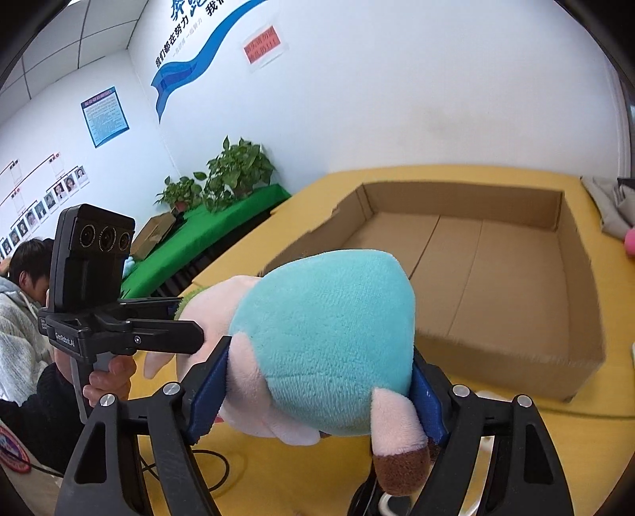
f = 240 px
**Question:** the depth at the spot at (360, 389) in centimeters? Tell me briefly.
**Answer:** The spot at (360, 389) sits 7.9 centimetres from the camera.

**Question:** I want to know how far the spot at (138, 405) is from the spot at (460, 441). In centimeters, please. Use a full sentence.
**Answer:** The spot at (460, 441) lies at a distance from the spot at (138, 405) of about 10.4 centimetres.

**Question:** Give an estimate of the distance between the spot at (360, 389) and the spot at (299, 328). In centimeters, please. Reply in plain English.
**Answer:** Straight-line distance, the spot at (360, 389) to the spot at (299, 328): 3.3 centimetres.

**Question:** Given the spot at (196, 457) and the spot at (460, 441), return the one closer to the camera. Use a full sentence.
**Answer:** Between the spot at (196, 457) and the spot at (460, 441), the one that comes first in depth is the spot at (460, 441).

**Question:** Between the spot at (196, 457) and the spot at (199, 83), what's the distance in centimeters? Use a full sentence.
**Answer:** The vector from the spot at (196, 457) to the spot at (199, 83) has a length of 182.6 centimetres.

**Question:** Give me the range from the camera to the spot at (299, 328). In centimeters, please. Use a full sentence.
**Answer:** The camera's distance to the spot at (299, 328) comes out to 9.2 centimetres.

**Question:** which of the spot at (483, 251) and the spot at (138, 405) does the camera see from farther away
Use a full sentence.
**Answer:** Between the spot at (483, 251) and the spot at (138, 405), the one lying at greater depth is the spot at (483, 251).

